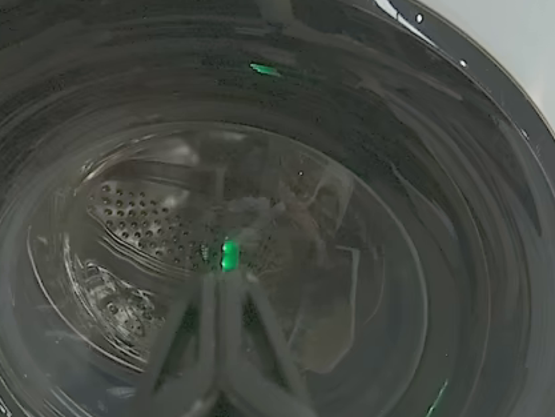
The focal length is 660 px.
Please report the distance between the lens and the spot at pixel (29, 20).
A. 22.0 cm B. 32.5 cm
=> B
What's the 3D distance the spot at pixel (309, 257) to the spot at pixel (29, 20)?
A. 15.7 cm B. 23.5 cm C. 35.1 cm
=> B
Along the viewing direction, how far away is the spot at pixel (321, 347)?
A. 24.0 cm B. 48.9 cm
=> B
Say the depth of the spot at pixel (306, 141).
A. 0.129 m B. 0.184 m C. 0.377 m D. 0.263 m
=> C
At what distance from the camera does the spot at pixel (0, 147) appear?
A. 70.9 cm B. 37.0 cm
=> B
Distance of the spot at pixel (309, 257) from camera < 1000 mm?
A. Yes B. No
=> A
